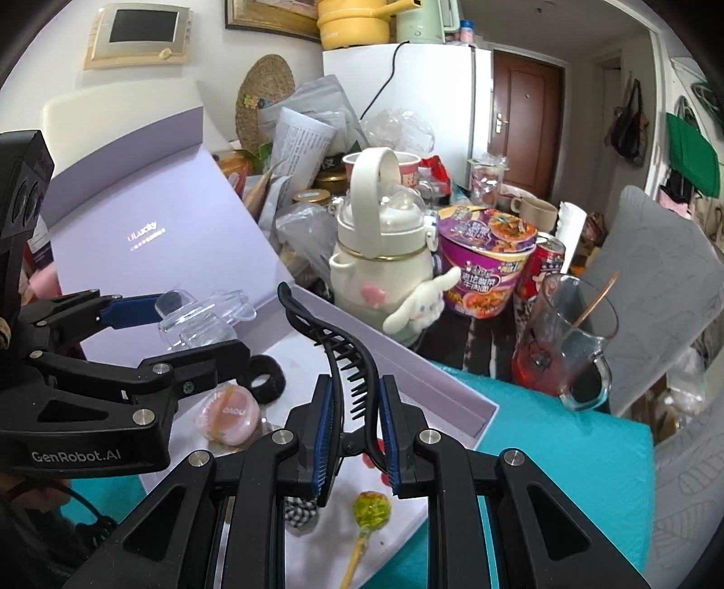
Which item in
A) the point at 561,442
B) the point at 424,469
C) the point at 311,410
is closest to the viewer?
the point at 424,469

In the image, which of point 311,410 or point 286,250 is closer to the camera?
point 311,410

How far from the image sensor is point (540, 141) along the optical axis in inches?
93.50

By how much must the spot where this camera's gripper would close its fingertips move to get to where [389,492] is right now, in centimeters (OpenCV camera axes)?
(2.4, 9.9, 4.3)

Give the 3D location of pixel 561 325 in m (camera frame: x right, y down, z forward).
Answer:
(0.160, 0.013, 0.174)

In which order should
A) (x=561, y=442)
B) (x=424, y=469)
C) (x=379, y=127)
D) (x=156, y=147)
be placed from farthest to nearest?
1. (x=379, y=127)
2. (x=156, y=147)
3. (x=561, y=442)
4. (x=424, y=469)

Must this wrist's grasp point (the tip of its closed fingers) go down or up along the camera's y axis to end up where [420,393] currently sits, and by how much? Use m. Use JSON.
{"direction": "down", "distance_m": 0.032}

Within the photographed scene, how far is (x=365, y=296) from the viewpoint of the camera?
226 millimetres

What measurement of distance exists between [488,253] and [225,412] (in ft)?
0.902

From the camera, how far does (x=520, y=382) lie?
9.33 inches

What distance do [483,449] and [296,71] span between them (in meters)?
0.989

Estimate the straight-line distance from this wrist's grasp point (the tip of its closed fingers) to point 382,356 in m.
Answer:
0.100

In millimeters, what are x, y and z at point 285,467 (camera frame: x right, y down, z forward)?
(-20, 44, 67)

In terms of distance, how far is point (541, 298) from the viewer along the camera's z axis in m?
0.195

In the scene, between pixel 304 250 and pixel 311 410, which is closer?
pixel 311 410

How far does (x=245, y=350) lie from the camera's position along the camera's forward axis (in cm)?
12.0

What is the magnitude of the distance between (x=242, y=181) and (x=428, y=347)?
0.302m

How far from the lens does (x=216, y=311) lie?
138 millimetres

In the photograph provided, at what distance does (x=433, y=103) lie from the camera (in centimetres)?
60.0

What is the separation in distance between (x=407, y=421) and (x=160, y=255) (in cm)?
25.5

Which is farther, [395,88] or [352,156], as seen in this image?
[395,88]

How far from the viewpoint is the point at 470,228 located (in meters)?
0.294

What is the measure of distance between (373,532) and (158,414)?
0.511 feet

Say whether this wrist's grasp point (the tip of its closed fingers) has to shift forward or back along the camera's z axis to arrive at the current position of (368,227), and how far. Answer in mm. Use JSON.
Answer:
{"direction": "forward", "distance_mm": 64}

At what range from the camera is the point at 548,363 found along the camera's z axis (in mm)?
198

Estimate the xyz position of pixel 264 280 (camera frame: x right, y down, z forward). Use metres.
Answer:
(-0.089, -0.028, 0.260)

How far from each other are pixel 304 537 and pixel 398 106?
0.900 m
